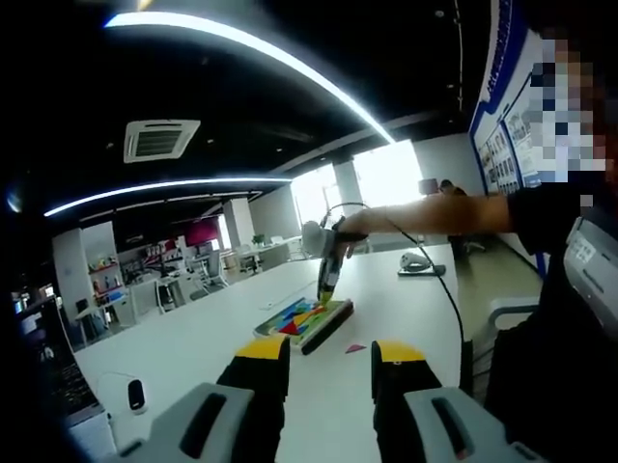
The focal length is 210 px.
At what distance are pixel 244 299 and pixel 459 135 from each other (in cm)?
493.8

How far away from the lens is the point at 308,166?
4.895 metres

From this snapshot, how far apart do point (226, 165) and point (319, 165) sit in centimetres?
229.7

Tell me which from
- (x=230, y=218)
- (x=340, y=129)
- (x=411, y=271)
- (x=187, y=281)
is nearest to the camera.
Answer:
(x=411, y=271)

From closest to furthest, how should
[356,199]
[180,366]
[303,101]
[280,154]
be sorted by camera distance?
[180,366] < [303,101] < [280,154] < [356,199]

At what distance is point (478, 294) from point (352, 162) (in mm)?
3870

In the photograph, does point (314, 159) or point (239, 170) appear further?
point (314, 159)

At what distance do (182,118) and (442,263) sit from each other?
2.607 metres

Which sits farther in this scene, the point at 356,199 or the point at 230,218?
the point at 230,218

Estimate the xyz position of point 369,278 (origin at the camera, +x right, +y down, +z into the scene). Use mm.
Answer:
(165, 119, 736)

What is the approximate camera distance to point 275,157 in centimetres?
397.9

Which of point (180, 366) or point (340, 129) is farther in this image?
point (340, 129)

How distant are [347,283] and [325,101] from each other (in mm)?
2775

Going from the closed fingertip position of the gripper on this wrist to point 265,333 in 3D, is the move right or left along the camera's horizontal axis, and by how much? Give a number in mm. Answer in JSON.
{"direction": "left", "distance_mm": 138}

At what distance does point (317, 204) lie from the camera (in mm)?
5214

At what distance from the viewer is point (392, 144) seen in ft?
12.941

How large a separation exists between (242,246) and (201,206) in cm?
206.7

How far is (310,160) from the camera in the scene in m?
4.734

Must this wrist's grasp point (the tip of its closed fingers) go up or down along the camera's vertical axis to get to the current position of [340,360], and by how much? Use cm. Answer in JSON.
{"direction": "down", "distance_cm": 15.0}

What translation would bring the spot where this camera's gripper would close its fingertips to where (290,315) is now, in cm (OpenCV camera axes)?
(-8.7, 13.2, 38.2)

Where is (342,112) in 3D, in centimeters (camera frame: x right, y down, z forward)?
(28.8, -217.7, 280.6)

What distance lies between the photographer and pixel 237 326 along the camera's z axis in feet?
1.787

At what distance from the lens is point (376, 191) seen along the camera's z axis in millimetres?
4368

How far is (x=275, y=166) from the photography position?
4490mm

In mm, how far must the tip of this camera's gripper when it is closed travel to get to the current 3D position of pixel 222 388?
78

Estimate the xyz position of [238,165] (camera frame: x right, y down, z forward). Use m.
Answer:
(-1.758, -1.656, 3.703)

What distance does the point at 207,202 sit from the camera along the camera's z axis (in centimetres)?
524.1
